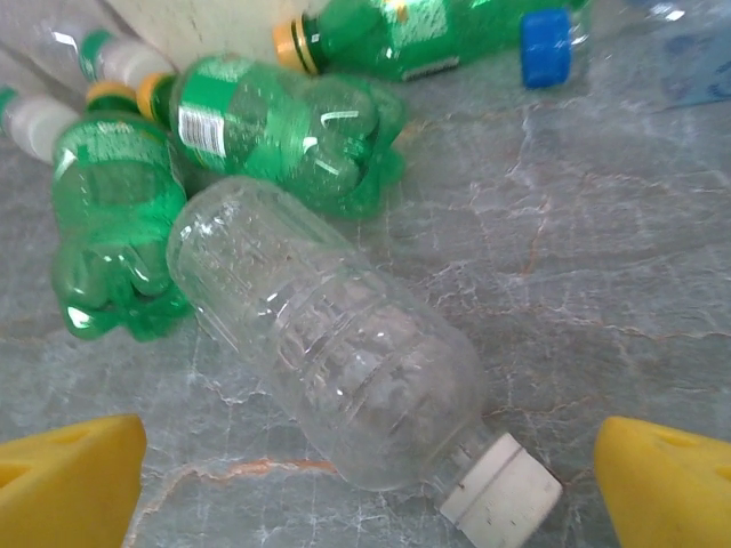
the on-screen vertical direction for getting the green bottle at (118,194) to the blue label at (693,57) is up
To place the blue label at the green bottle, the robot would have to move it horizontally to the left in the image.
